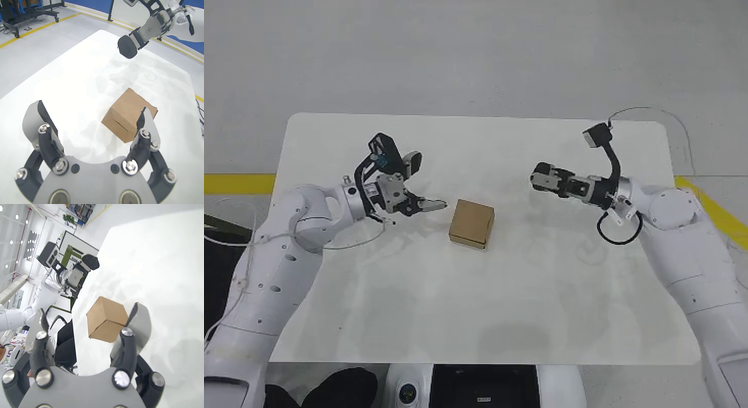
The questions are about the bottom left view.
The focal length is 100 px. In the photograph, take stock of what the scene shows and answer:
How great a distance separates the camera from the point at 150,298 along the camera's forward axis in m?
0.244

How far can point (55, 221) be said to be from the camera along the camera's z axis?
405.4cm

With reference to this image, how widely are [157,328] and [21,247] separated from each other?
673.3 centimetres

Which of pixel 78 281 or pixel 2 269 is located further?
pixel 2 269

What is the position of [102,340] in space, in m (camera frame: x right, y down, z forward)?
(0.001, 0.088, 0.274)

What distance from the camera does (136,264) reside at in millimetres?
317

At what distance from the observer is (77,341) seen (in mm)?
523

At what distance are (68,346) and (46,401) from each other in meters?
0.800

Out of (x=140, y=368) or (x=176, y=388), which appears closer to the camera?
(x=140, y=368)

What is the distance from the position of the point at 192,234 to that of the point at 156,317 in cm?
17.3

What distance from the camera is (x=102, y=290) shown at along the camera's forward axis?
445mm

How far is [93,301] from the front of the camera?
0.491 metres

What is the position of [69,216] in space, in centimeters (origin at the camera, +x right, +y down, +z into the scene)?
(-112.0, -319.2, 336.5)

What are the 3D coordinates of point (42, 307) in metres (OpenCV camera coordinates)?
(-0.305, 0.005, 0.495)

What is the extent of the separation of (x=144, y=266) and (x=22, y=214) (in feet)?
20.945

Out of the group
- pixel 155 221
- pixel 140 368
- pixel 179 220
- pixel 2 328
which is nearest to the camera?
pixel 140 368

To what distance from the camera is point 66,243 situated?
129.0cm

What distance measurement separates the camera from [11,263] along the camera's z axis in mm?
4550

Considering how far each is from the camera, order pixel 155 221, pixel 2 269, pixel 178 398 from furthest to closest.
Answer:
pixel 2 269 > pixel 155 221 > pixel 178 398

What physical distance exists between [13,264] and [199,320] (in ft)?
23.024

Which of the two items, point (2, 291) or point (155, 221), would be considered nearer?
point (155, 221)

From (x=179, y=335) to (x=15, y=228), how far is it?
20.993ft

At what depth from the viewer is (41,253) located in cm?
26.3
